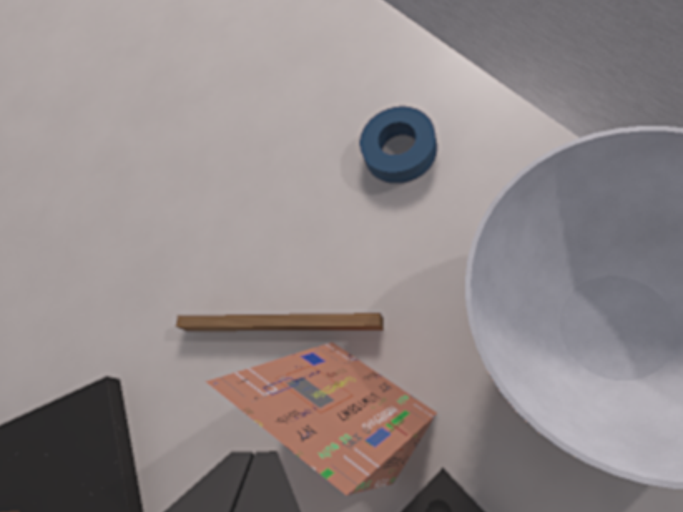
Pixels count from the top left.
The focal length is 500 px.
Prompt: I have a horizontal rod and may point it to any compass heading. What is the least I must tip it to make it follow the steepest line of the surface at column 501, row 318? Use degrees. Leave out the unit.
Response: 53

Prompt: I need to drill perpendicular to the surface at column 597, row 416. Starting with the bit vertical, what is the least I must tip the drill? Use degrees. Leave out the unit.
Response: 45

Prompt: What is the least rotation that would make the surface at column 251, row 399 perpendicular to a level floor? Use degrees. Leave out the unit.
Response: 25

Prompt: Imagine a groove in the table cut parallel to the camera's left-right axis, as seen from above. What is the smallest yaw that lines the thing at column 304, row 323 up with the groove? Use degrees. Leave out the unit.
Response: 4

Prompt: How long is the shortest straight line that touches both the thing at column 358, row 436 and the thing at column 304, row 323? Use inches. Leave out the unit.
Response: 0.4

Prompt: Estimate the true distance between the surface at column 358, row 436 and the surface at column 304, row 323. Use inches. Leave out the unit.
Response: 4.7

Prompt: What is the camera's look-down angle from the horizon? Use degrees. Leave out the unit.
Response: 62

